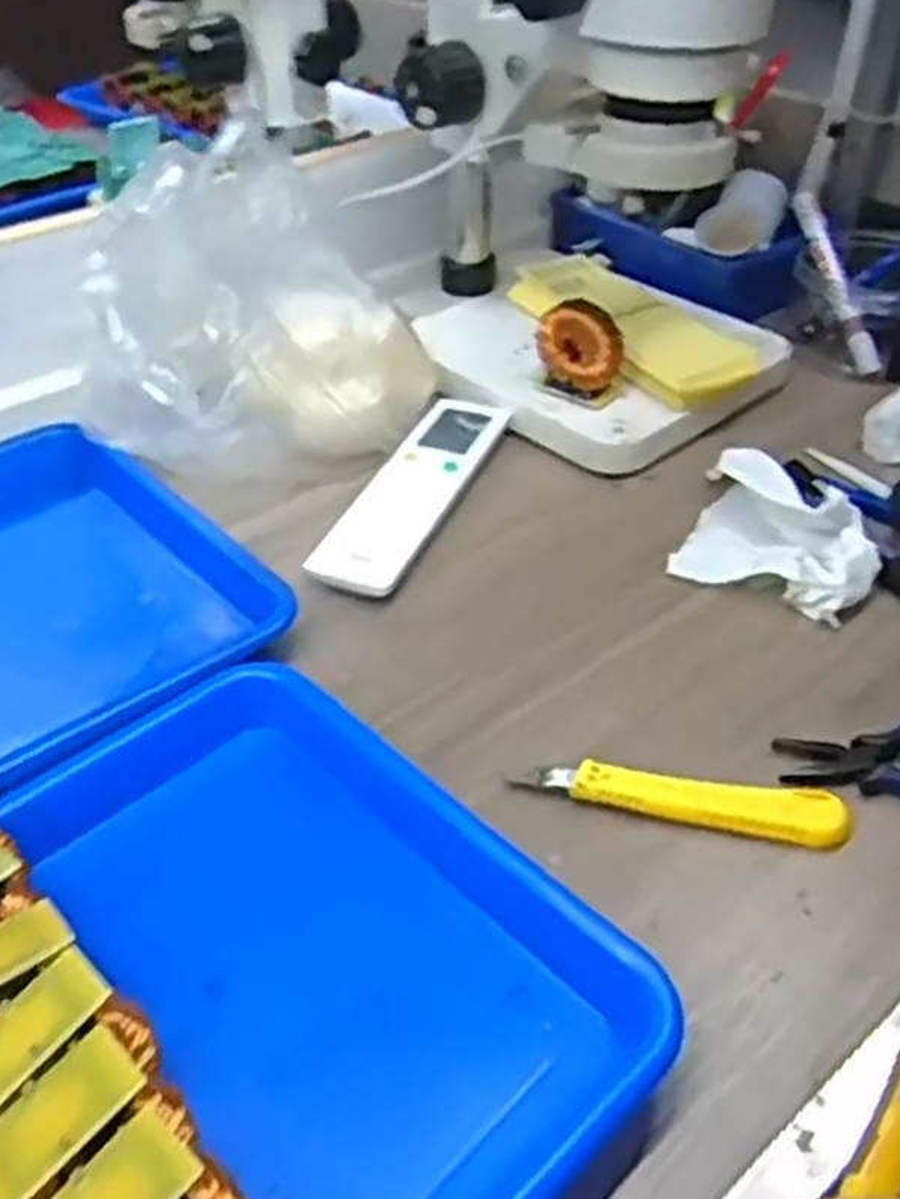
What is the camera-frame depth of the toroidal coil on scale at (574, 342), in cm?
69.2
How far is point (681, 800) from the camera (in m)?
0.463
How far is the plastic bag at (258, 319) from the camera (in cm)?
63.8
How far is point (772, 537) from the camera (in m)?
0.582
